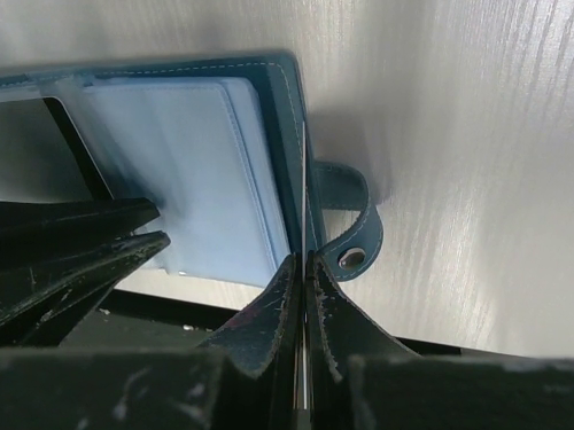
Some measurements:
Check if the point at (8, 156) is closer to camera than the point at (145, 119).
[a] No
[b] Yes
a
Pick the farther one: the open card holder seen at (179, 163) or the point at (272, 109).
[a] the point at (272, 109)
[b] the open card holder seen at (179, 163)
b
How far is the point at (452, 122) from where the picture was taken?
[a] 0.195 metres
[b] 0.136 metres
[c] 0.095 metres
b
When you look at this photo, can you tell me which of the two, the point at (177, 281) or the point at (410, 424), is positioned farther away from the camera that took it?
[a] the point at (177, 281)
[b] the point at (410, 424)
a
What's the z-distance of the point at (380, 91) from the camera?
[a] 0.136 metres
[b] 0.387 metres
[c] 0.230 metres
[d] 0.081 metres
a
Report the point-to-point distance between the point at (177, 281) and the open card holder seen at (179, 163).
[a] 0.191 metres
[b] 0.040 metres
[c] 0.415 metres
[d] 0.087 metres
d
